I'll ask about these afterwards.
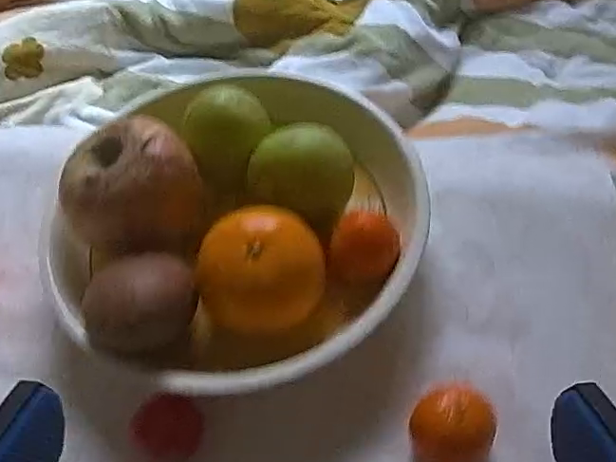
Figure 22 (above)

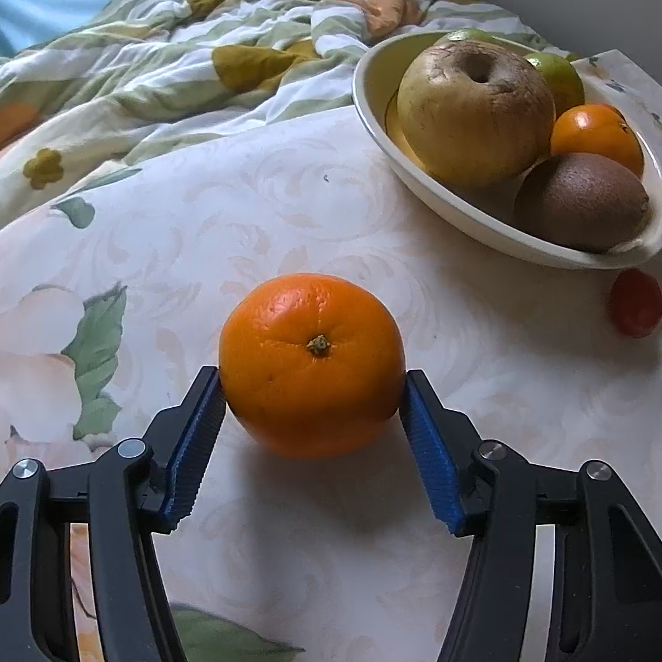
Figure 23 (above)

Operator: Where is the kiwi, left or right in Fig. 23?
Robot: right
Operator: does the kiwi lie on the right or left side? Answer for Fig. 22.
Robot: left
